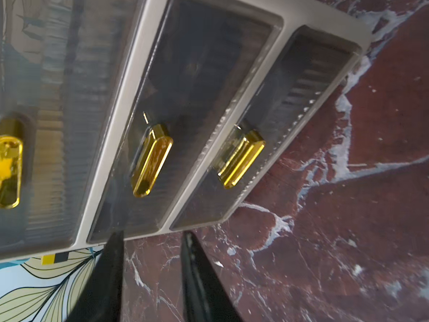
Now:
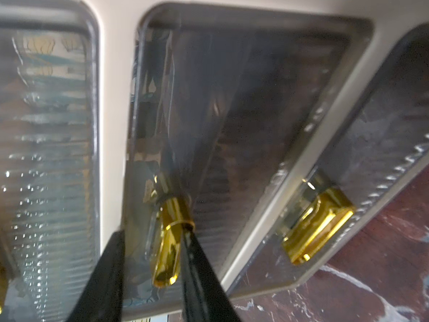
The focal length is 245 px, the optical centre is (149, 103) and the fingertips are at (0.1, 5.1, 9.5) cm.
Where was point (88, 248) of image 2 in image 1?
[91, 157]
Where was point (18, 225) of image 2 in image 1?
[47, 129]
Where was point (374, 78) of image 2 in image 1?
[280, 54]
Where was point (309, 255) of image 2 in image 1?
[235, 180]
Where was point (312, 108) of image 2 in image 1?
[249, 69]
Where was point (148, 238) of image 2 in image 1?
[134, 160]
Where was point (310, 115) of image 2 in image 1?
[248, 73]
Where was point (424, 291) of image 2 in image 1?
[297, 202]
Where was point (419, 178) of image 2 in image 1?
[302, 130]
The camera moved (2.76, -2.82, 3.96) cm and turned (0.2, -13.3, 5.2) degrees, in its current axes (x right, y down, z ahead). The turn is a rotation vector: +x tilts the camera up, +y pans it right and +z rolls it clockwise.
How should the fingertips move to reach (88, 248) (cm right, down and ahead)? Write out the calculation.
Match in image 1: (91, 157)
Lens distortion: small
With the camera's turn undone = (91, 157) rotated by (-0.2, 13.3, -5.2) degrees = (154, 159)
Shift in y = 159 - 248 = -89 px
Pixels from centre = 159 - 103 = 56 px
Depth = (focal length * move down - pixels from centre * move ahead) / shift = (245 * (-2.82) - 56 * 3.96) / (-89) = (-690.9 - 221.76) / (-89) = -912.66 / (-89) = 10.3 cm
Right of the camera: about -2.6 cm
Down from the camera: about 5.7 cm
From the fingertips = (right, down, depth) - fingertips = (-2.6, 5.7, 10.3) - (0.1, 5.1, 9.5) = (-2.7, 0.6, 0.8) cm
Would closing now pinch that exact spot? maybe
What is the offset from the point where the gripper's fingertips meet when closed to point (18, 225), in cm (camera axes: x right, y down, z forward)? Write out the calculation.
Match in image 1: (47, 129)
Lens distortion: small
With the camera's turn undone = (47, 129) rotated by (-0.2, 13.3, -5.2) degrees = (111, 134)
Shift in x = 111 - 18 = 93 px
Pixels from centre = 111 - 149 = -38 px
Depth = (focal length * move right - pixels from centre * move ahead) / shift = (245 * 2.76 - (-38) * 3.96) / 93 = (676.2 - (-150.48)) / 93 = 826.68 / 93 = 8.9 cm
Right of the camera: about -4.8 cm
Down from the camera: about 4.2 cm
From the fingertips = (right, down, depth) - fingertips = (-4.8, 4.2, 8.9) - (0.1, 5.1, 9.5) = (-4.9, -0.9, -0.6) cm
Would closing now pinch that exact spot? maybe
